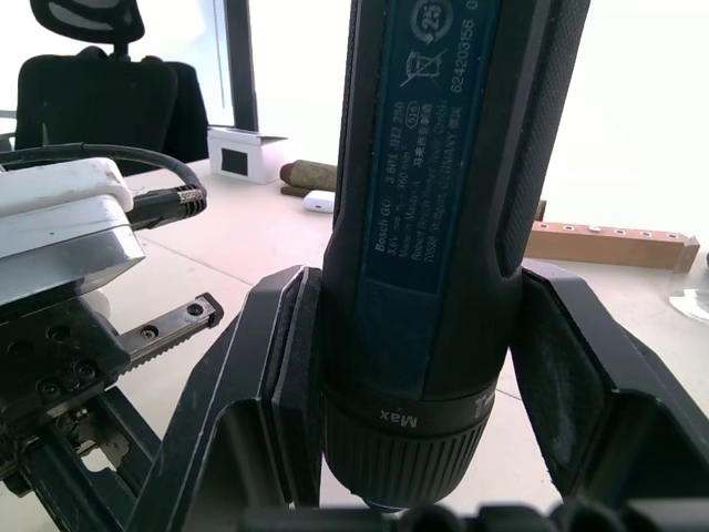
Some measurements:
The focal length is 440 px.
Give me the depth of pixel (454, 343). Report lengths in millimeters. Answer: 75 mm
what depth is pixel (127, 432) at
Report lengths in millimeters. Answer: 126 mm
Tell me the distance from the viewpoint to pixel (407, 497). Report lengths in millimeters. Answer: 95 mm
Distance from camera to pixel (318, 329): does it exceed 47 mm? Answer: yes
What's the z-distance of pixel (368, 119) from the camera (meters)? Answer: 0.067 m
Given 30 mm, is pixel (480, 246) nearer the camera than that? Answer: no
